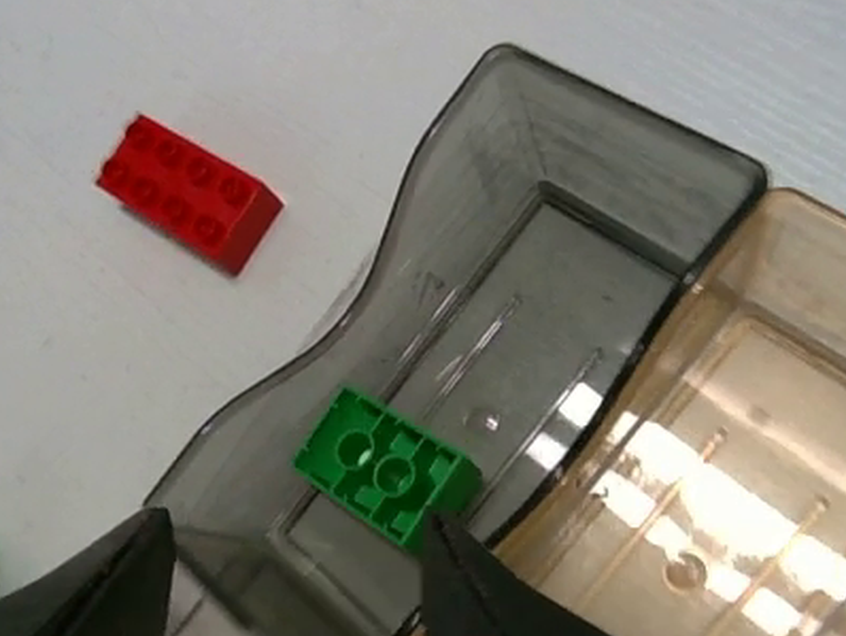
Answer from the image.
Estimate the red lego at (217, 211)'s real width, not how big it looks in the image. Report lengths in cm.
3.0 centimeters

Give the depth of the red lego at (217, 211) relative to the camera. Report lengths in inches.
11.3 inches

